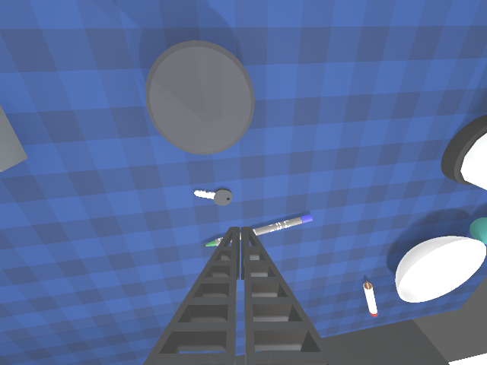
To line the gripper up with the marker at column 370, row 298, it needs to move 9.3 inches to the right.
The bowl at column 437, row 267 lies roughly 17.5 inches from the fingertips.
With the gripper as reference, the key sits to the left.
The off-center distance of the pen at column 270, row 227 from the gripper centerline is 1.5 inches to the right.
